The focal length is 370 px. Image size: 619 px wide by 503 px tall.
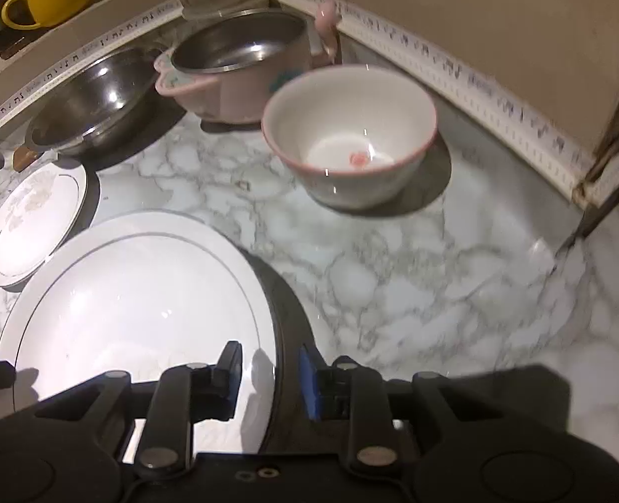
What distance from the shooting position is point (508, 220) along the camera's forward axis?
0.780 feet

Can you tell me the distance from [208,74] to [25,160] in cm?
31.2

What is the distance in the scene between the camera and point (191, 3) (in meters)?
0.333

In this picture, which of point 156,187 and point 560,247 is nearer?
point 560,247

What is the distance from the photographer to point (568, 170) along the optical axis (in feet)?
0.599

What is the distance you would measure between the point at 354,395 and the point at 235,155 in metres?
0.267

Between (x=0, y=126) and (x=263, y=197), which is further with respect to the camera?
(x=0, y=126)

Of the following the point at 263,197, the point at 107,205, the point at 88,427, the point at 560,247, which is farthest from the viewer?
the point at 107,205

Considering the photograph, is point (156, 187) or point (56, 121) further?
point (56, 121)

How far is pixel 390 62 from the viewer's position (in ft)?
0.907

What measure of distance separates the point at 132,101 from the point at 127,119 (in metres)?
0.023

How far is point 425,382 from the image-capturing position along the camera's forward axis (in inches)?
3.40

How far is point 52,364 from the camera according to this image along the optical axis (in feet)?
0.618

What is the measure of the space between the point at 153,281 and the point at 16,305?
0.108m

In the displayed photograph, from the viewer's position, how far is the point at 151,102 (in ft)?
1.084

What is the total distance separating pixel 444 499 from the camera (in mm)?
44

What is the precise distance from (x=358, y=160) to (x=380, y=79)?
2.59 inches

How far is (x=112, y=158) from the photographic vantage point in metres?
0.339

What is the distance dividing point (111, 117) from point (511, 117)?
325 mm

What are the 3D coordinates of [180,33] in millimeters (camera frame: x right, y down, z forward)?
(-172, -309, 432)

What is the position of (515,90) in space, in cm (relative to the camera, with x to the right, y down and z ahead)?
(13.6, -10.3, 19.6)

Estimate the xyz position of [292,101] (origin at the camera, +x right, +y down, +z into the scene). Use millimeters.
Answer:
(-11, -110, 256)

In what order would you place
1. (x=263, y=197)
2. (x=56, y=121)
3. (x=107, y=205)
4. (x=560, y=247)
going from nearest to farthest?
(x=560, y=247), (x=263, y=197), (x=107, y=205), (x=56, y=121)
